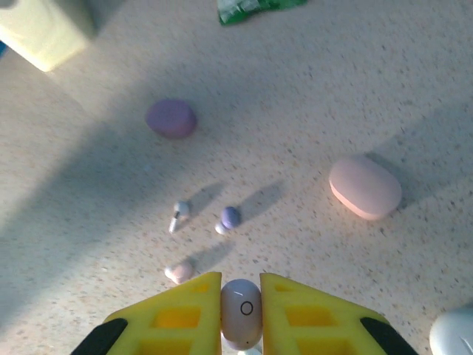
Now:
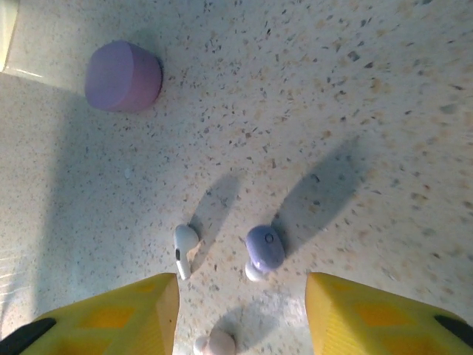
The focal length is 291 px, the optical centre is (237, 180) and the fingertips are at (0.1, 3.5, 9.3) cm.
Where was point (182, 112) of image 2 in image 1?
[200, 147]
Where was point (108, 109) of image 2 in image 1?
[159, 129]
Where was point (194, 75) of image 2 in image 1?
[214, 133]
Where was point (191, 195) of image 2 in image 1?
[190, 189]
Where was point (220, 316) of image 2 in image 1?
[187, 256]
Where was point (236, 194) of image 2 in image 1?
[220, 193]
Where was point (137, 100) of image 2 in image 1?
[179, 132]
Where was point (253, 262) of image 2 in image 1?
[223, 223]
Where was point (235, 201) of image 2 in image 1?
[218, 196]
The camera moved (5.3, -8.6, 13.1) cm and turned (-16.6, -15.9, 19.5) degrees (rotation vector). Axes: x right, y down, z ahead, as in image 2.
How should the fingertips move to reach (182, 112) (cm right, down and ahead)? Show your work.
Same point in image 1: (200, 147)
Lens distortion: small
Without the rotation = (200, 147) rotated by (16.6, 15.9, -19.5) degrees = (256, 59)
Disparity in x = 256 - 182 = 74 px
Pixels from centre = 256 - 237 = 19 px
Depth = (focal length * move right - pixels from centre * move ahead) / disparity = (291 * 5.3 - 19 * 13.1) / 74 = (1542.3 - 248.9) / 74 = 1293.4 / 74 = 17.5 cm
Right of the camera = (x - centre x) * depth / focal length = (182 - 237) * 17.5 / 291 = -3.3 cm
Down from the camera = (y - centre y) * depth / focal length = (112 - 180) * 17.5 / 291 = -4.1 cm
From the fingertips = (right, down, depth) - fingertips = (-3.3, -4.1, 17.5) - (0.1, 3.5, 9.3) = (-3.4, -7.6, 8.2) cm
If I closed now, would that point be between the fingertips? no
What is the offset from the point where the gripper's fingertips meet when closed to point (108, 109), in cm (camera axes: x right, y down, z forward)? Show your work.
Same point in image 1: (159, 129)
Lens distortion: small
Without the rotation = (159, 129) rotated by (16.6, 15.9, -19.5) degrees = (210, 58)
Disparity in x = 210 - 108 = 102 px
Pixels from centre = 210 - 237 = -27 px
Depth = (focal length * move right - pixels from centre * move ahead) / disparity = (291 * 5.3 - (-27) * 13.1) / 102 = (1542.3 - (-353.7)) / 102 = 1896 / 102 = 18.6 cm
Right of the camera = (x - centre x) * depth / focal length = (108 - 237) * 18.6 / 291 = -8.2 cm
Down from the camera = (y - centre y) * depth / focal length = (109 - 180) * 18.6 / 291 = -4.5 cm
From the fingertips = (right, down, depth) - fingertips = (-8.2, -4.5, 18.6) - (0.1, 3.5, 9.3) = (-8.3, -8.0, 9.3) cm
If I closed now, would that point be between the fingertips? no
